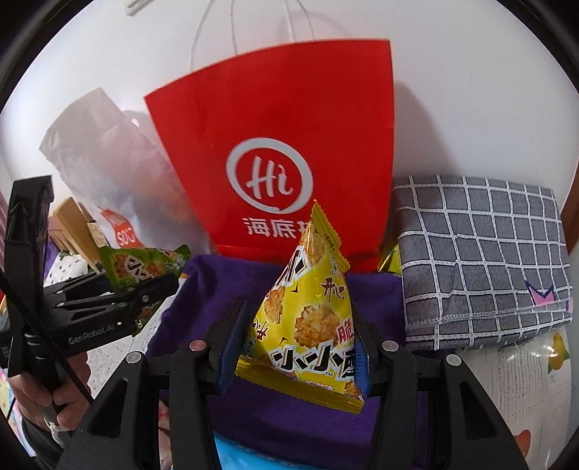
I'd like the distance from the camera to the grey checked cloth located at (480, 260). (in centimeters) Looking through the camera, the grey checked cloth located at (480, 260) is about 20.1 cm away.
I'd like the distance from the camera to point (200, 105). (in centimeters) Looking through the camera, point (200, 105) is about 15.4 cm away.
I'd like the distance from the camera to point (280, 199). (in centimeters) Looking through the camera, point (280, 199) is about 21.6 cm away.
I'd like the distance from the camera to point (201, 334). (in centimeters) Looking through the camera, point (201, 334) is about 26.1 cm away.
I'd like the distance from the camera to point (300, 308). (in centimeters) Looking through the camera, point (300, 308) is about 8.3 cm away.
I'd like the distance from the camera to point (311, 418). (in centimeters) Looking through the camera, point (311, 418) is about 17.5 cm away.
